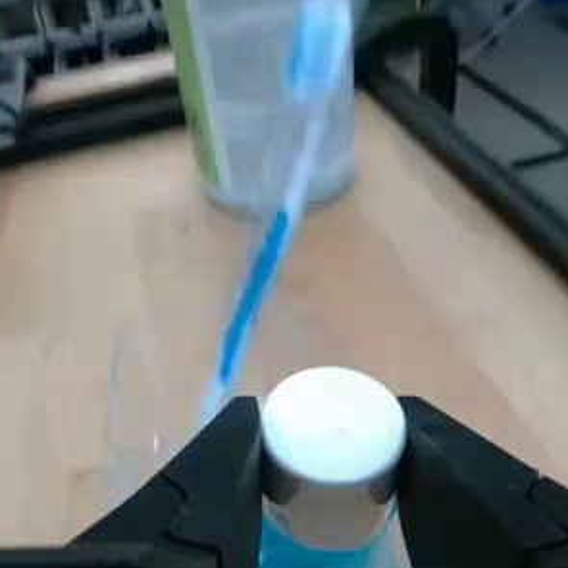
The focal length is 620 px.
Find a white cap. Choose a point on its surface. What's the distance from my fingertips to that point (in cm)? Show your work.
Where the fingertips would meet: pixel (324, 420), depth: about 10.9 cm
White cap: pixel (332, 414), depth: about 9.4 cm
Forward = object depth - fingertip depth = 9.4 - 10.9 = -1.5 cm
Right of the fingertips: about 0.0 cm
Down from the fingertips: about -0.3 cm
Total distance = sqrt(forward^2 + right^2 + down^2) = sqrt((-1.5)^2 + 0.0^2 + (-0.3)^2) = 1.5 cm
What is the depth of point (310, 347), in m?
0.30
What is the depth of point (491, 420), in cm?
26.0
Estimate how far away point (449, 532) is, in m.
0.08
